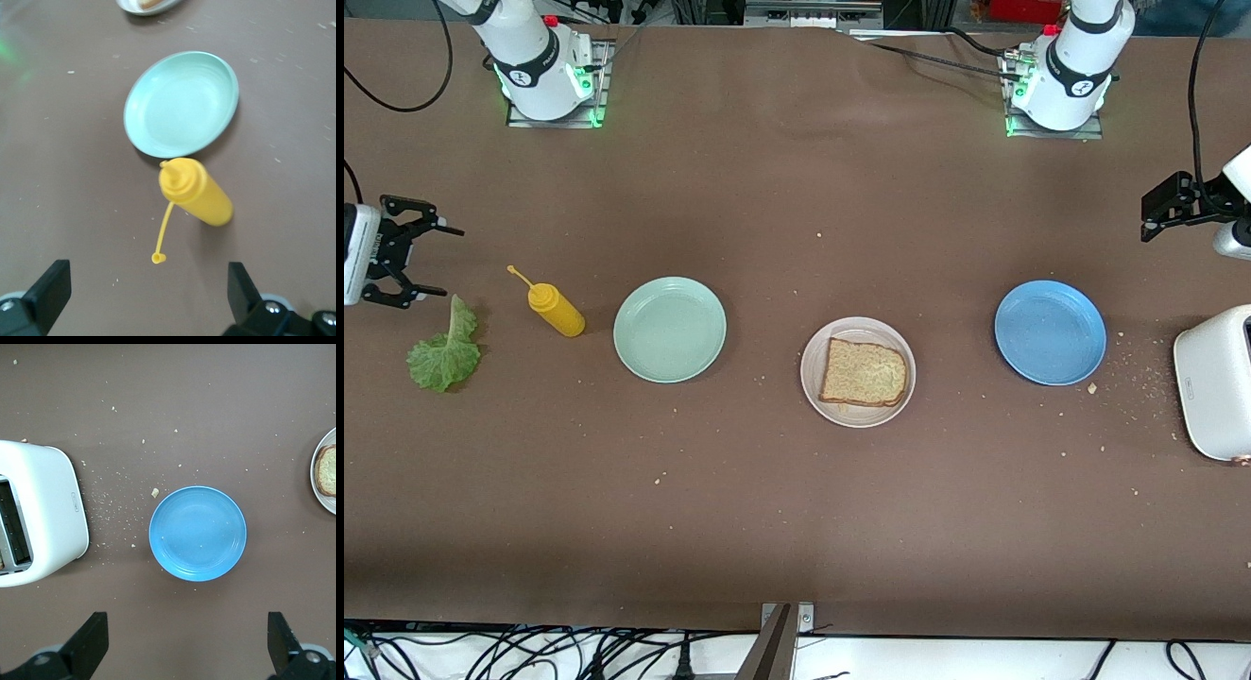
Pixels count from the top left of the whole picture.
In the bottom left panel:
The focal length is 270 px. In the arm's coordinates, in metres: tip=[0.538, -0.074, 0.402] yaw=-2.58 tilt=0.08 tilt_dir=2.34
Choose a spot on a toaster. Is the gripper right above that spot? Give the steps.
Toaster: pixel (46, 513)
Where the gripper would land: (197, 513)
Offset right in the picture ~ -0.231 m
Offset up in the picture ~ 0.029 m
Picture right, in the arm's axes = (cos(yaw), sin(yaw)) = (cos(-2.58), sin(-2.58)) = (-0.846, -0.533)
Picture up, in the arm's axes = (-sin(yaw), cos(yaw)) = (0.533, -0.846)
Move = offset right * picture right + offset up * picture up = -0.231 * (-0.846, -0.533) + 0.029 * (0.533, -0.846) = (0.211, 0.099) m
New position = tip + move = (0.538, -0.074) + (0.211, 0.099) = (0.749, 0.025) m
Length of the move = sqrt(0.211**2 + 0.099**2) = 0.233 m
Lined up (within 0.02 m)? 0.233 >= 0.02, so no
